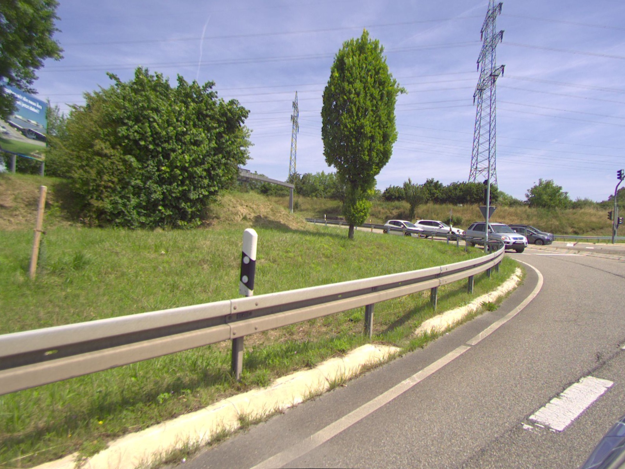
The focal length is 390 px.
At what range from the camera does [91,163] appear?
11.9 meters

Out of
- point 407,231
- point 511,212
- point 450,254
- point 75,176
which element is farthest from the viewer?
point 511,212

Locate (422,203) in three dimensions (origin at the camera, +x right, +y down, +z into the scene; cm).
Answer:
(1754, -483, 6146)

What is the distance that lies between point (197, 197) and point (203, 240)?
14.8ft

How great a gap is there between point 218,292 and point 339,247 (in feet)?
20.9

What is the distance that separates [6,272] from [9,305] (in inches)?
48.9

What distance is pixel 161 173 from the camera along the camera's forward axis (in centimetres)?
1283

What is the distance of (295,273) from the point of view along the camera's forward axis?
9.22 meters

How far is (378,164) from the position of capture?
14678 millimetres

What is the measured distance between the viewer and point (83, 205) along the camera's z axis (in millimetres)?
13291

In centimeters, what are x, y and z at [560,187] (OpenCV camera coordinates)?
(3793, -697, 5882)

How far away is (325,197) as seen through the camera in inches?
2979

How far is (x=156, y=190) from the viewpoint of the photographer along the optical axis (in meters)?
12.6

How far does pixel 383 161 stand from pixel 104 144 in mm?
9481

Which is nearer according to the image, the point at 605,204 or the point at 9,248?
the point at 9,248

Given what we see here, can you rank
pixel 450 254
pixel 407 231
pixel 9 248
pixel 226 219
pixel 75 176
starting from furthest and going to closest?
pixel 407 231 → pixel 450 254 → pixel 226 219 → pixel 75 176 → pixel 9 248

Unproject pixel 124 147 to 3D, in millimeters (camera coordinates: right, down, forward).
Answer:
(-6198, -2756, 12809)

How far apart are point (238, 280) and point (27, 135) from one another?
17858 millimetres

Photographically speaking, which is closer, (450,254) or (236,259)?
(236,259)

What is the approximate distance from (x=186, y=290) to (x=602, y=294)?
911 centimetres

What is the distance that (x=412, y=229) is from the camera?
1140 inches

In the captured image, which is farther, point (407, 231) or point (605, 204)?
point (605, 204)

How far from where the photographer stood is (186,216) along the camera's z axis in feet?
44.9
